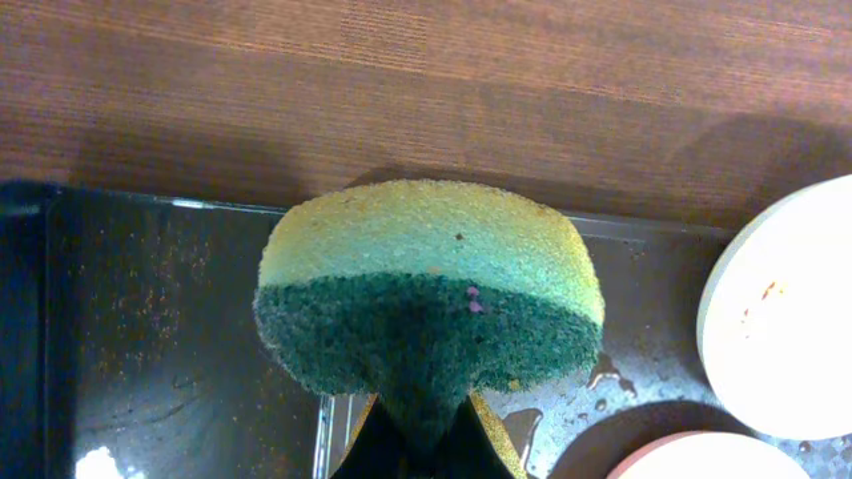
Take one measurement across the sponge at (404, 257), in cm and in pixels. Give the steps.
Physical span ≈ 4.0 cm
Opposite edges: (367, 187), (474, 389)
Apparent span = √((474 − 367)² + (389 − 187)²) = 229 px
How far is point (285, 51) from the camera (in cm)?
25.9
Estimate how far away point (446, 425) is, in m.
0.071
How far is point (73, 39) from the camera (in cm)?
24.9
